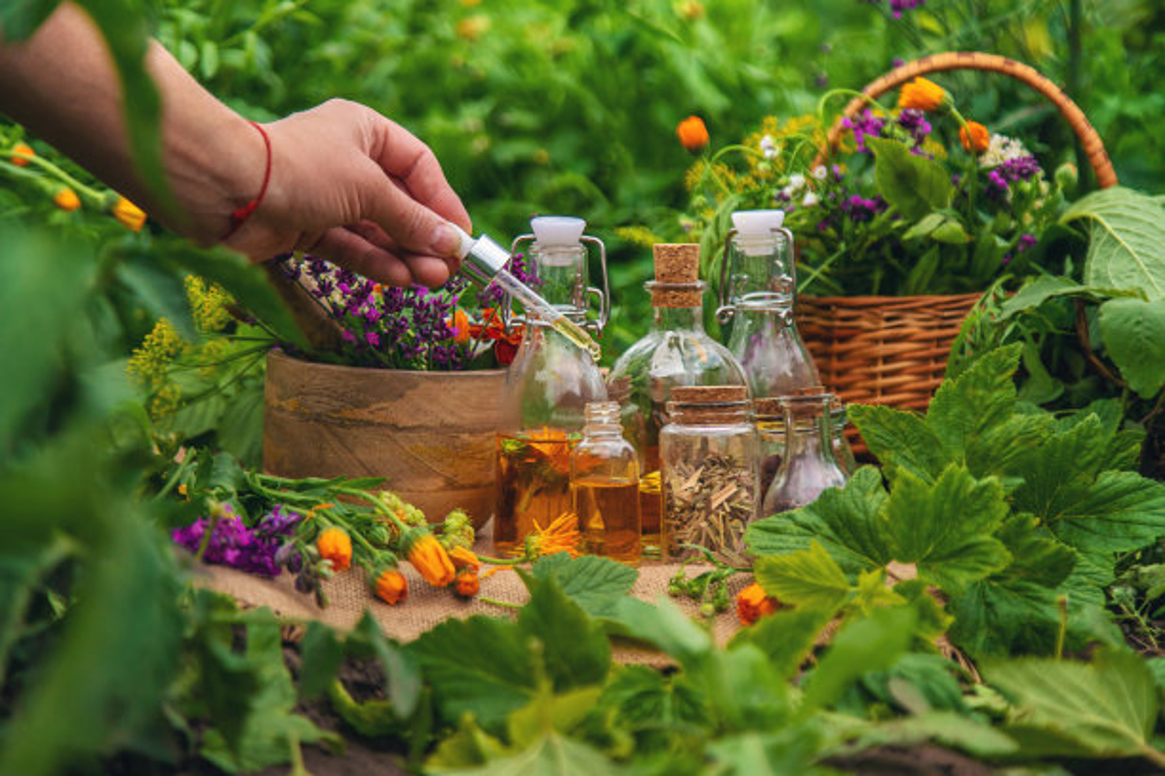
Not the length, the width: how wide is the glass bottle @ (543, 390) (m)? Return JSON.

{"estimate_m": 0.052}

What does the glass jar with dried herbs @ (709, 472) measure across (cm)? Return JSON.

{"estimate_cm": 4.8}

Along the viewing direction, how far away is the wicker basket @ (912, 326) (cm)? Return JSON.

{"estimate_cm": 95.8}

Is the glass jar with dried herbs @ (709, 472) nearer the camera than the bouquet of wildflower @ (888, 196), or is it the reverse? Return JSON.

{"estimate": "glass jar with dried herbs"}

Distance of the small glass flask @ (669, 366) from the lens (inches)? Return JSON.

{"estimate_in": 34.2}

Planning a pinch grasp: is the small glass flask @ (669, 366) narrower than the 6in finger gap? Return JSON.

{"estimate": true}

